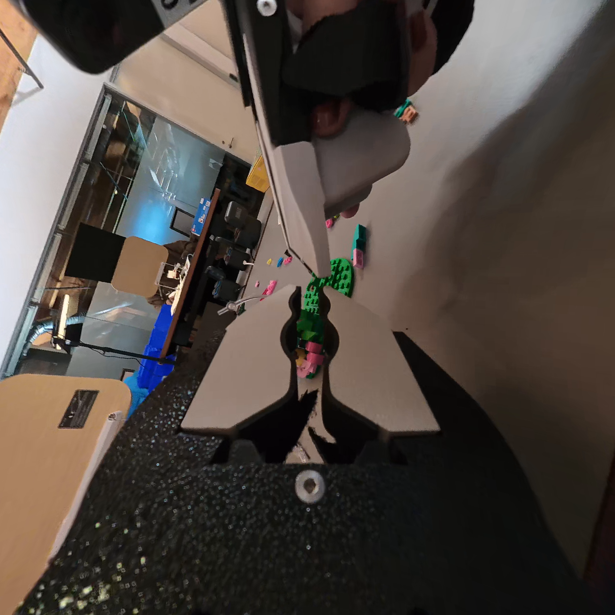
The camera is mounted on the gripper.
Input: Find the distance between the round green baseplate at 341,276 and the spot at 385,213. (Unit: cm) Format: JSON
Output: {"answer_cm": 5.7}
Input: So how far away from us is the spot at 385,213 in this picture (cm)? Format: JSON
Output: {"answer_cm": 19.0}
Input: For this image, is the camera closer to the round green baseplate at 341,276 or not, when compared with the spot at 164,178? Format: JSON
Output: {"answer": true}
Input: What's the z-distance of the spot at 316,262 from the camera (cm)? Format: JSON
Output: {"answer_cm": 11.2}
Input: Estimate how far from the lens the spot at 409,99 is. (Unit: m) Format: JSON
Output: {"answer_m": 0.207}
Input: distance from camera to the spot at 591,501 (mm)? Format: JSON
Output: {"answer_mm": 68}
